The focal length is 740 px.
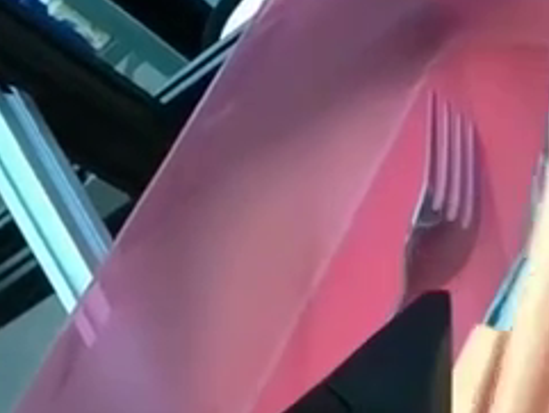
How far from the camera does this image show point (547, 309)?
16.3 centimetres

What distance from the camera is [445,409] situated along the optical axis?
0.281ft

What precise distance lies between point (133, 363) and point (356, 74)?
0.125 meters

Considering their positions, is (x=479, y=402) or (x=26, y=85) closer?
(x=479, y=402)

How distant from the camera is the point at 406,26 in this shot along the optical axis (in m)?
0.266

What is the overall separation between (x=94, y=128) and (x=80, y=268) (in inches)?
2.45

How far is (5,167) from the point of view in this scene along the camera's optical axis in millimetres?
304

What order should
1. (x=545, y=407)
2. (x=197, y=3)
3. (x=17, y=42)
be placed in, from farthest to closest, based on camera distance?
1. (x=197, y=3)
2. (x=17, y=42)
3. (x=545, y=407)

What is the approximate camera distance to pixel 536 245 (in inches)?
6.77

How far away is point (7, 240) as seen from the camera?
0.457 meters

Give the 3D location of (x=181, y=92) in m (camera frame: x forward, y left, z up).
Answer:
(0.366, 0.042, 0.054)

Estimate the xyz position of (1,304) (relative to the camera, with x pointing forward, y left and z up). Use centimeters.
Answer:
(42.7, 13.8, -5.1)

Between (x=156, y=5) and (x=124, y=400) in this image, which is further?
(x=156, y=5)

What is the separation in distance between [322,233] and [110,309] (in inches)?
3.01

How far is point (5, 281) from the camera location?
1.390 ft

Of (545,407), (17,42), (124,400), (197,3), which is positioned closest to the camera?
(545,407)

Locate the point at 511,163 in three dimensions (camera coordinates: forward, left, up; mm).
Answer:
(221, -74, 14)

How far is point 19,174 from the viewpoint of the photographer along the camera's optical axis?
11.93 inches

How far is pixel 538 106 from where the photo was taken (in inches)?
8.83

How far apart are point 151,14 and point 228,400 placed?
1.010m

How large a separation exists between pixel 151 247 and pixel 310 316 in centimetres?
5.9

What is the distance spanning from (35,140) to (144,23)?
933 millimetres

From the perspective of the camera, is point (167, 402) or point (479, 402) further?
point (167, 402)
